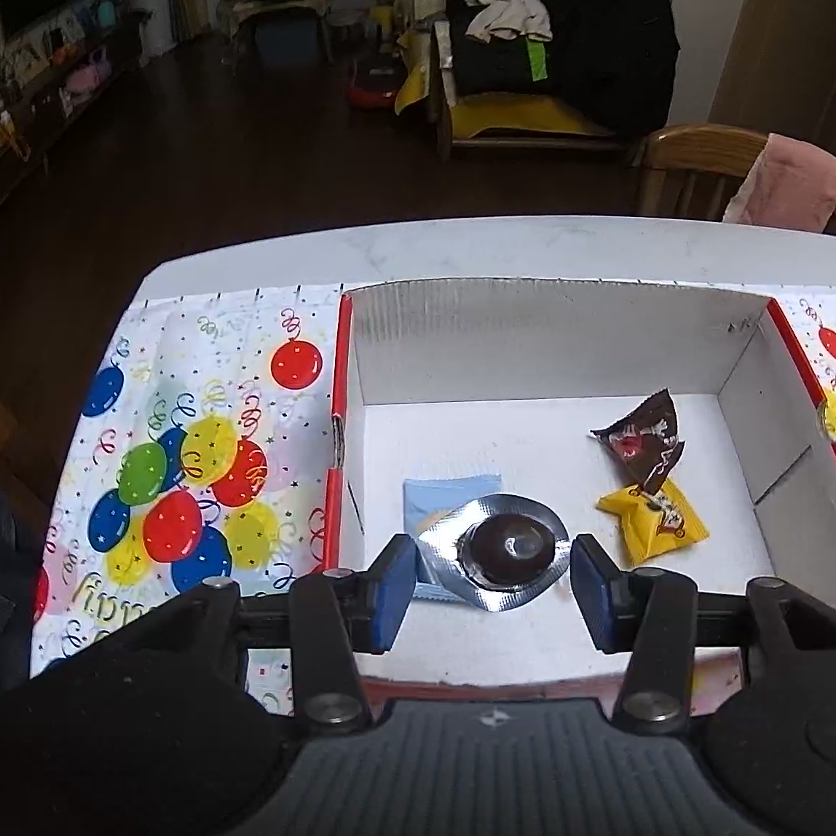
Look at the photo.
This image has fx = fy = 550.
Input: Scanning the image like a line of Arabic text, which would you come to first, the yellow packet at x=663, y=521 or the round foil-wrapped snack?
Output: The yellow packet
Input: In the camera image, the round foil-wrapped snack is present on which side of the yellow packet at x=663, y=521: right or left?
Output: Left
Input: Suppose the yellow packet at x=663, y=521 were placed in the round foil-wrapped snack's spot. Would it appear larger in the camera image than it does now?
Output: Yes
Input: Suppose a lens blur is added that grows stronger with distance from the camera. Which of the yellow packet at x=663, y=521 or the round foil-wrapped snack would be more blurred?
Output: The yellow packet
